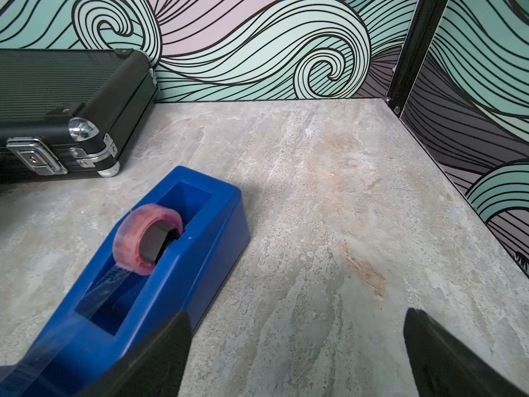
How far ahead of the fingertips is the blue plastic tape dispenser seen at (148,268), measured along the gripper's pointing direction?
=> To be level with the blue plastic tape dispenser seen at (148,268), the gripper must still advance 0.039 m.
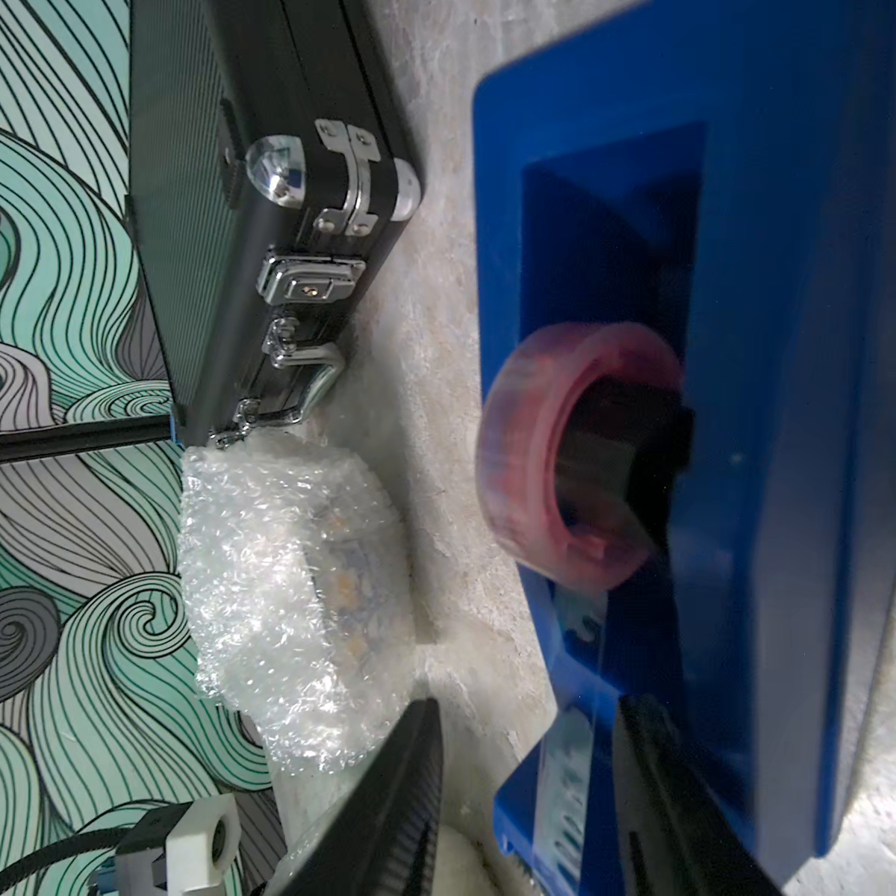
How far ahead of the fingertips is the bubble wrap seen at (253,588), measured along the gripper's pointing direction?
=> To be level with the bubble wrap seen at (253,588), the gripper must still advance 0.109 m.
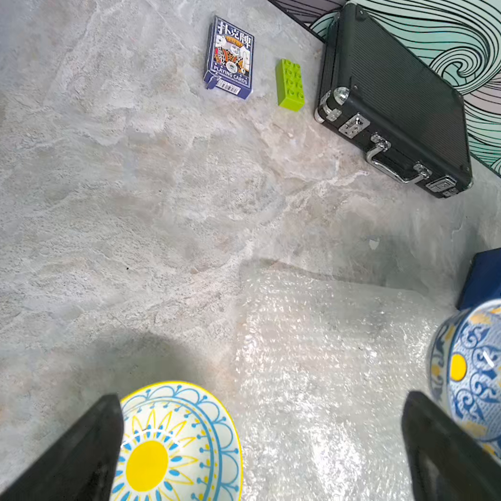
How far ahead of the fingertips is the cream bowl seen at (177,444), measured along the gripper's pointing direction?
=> To be level with the cream bowl seen at (177,444), the gripper must still advance 0.093 m.
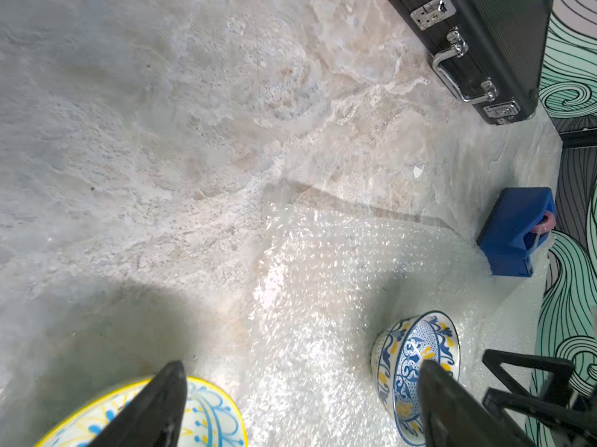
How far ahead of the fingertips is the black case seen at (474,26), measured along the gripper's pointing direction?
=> To be level with the black case seen at (474,26), the gripper must still advance 0.303 m.
